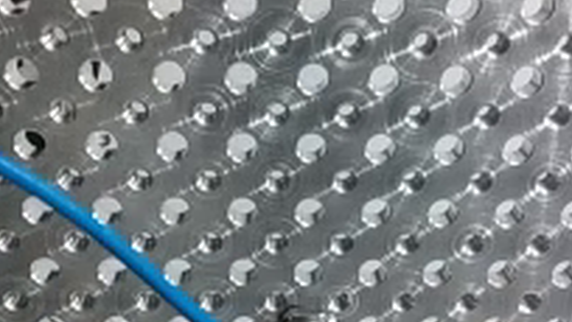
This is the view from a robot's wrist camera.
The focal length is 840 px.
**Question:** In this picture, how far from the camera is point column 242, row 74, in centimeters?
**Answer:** 28.0 cm

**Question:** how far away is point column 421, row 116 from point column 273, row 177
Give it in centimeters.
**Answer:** 5.5 cm

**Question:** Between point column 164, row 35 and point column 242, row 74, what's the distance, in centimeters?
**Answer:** 2.8 cm

